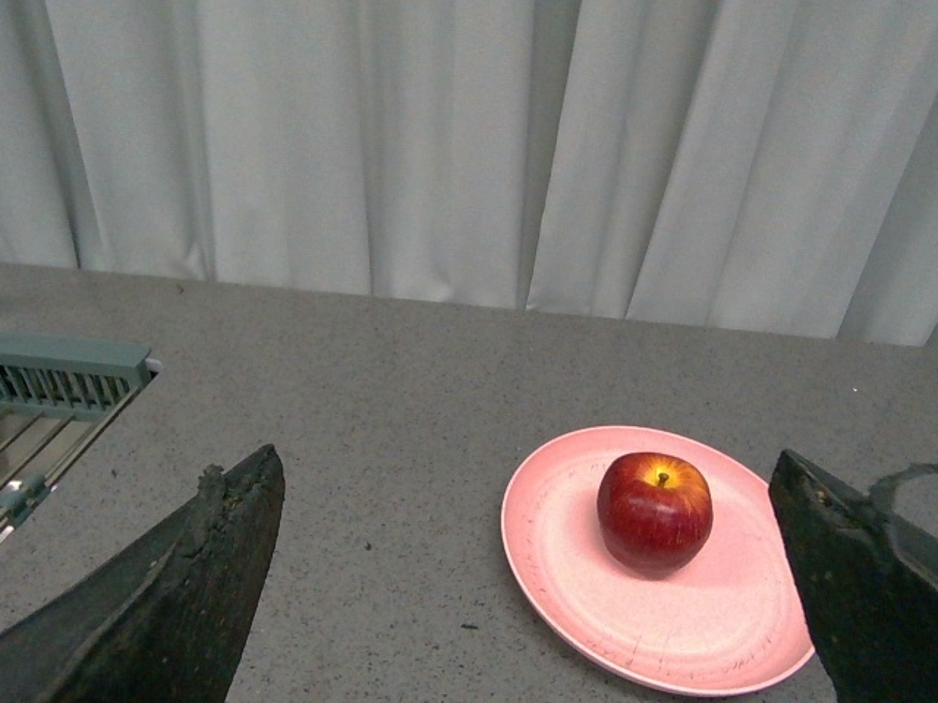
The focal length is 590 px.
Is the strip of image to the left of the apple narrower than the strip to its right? no
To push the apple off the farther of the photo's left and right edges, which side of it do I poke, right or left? right
